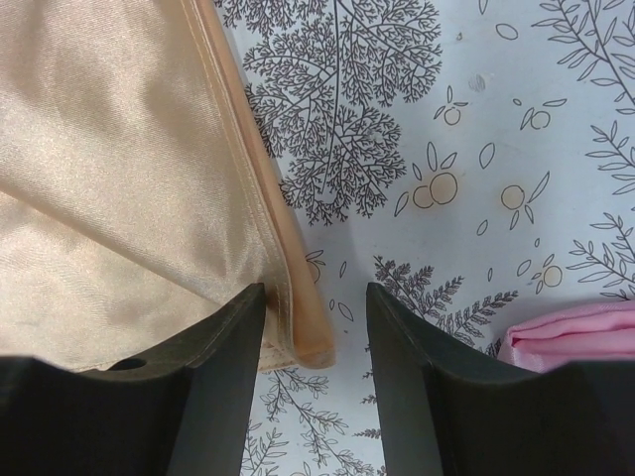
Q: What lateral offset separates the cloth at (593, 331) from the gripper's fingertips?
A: 97 mm right
